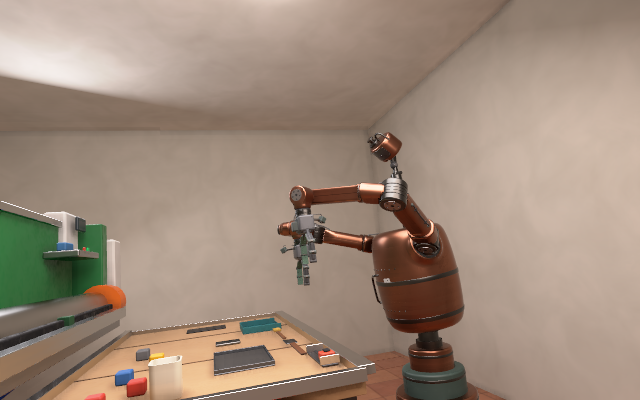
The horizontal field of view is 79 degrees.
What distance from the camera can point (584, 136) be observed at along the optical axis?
83.70 inches

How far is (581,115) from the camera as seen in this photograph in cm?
213.6

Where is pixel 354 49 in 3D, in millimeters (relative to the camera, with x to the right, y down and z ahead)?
(266, -1161, 2994)

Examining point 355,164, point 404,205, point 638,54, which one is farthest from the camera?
point 355,164

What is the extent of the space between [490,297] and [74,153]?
413.8cm

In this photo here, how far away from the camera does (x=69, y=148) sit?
13.088ft

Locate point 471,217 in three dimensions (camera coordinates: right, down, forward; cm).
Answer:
(120.1, 13.9, 307.7)

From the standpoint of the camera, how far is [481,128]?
2.91 meters

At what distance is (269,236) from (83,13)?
2704mm

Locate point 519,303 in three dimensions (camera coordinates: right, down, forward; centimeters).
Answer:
(135.8, 70.5, 264.3)

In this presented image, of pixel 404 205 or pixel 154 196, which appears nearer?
pixel 404 205

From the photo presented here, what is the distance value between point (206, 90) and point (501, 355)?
3.19m

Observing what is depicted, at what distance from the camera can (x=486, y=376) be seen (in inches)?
118.38

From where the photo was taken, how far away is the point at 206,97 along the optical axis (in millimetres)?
3565

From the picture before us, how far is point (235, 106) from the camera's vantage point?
3.83m

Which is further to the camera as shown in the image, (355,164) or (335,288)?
(355,164)

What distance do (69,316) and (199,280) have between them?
237.6cm

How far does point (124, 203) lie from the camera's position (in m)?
4.04

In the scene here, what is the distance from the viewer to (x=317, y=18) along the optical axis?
8.413 feet

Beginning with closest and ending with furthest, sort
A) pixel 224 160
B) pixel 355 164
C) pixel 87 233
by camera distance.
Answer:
pixel 87 233, pixel 224 160, pixel 355 164

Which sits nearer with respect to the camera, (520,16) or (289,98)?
(520,16)

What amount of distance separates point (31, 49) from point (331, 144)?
3024 millimetres

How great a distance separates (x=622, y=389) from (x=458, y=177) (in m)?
1.73
